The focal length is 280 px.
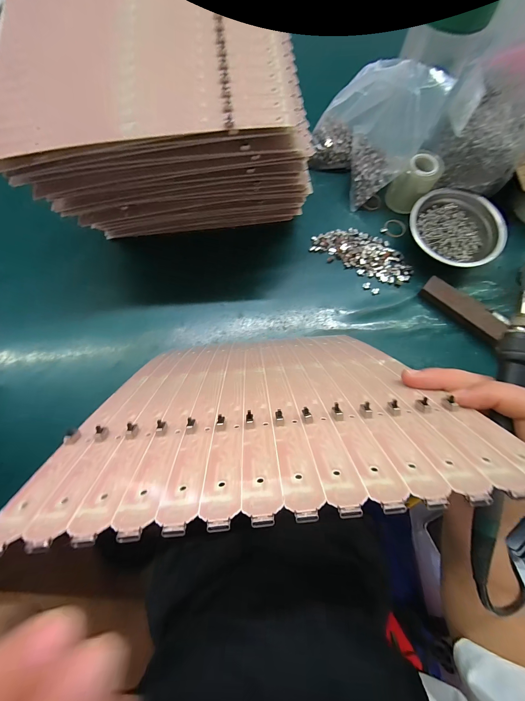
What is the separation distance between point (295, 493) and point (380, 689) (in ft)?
0.67

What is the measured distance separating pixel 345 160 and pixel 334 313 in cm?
27.1

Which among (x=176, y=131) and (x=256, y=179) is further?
(x=256, y=179)

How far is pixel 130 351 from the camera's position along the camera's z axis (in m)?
0.38

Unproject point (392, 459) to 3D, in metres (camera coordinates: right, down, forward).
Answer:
(0.060, 0.050, 0.128)

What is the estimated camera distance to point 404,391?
0.19 meters

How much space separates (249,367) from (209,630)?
0.23 meters

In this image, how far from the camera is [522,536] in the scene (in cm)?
61.7

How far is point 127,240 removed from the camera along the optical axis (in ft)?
1.46

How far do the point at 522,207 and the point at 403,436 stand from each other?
514 millimetres

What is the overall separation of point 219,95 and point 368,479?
319mm

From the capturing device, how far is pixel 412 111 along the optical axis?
0.35 meters

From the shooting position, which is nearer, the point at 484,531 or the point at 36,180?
the point at 484,531

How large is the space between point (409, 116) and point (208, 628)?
60.1 centimetres

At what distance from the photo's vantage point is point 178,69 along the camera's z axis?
0.849ft

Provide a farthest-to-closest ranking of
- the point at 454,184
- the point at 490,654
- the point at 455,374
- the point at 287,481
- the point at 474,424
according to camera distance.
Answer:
1. the point at 454,184
2. the point at 490,654
3. the point at 455,374
4. the point at 474,424
5. the point at 287,481

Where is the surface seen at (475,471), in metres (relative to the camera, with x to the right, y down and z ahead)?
(0.091, 0.051, 0.118)

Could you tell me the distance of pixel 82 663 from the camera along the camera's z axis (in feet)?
0.23

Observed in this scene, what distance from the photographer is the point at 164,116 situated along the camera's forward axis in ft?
0.80

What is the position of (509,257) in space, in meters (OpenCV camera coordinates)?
(0.388, -0.147, 0.435)

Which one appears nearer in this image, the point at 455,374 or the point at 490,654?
the point at 455,374

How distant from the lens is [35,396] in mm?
363

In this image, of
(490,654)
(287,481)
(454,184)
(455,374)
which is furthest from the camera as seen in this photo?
(454,184)
